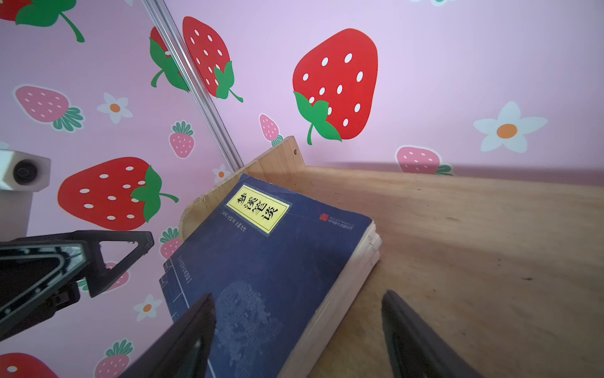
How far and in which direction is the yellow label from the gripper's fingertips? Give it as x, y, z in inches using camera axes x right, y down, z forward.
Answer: (-1.6, -1.2, 4.6)
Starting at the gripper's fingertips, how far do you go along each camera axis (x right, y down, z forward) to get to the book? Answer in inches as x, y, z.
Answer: (-0.4, -0.1, 2.3)
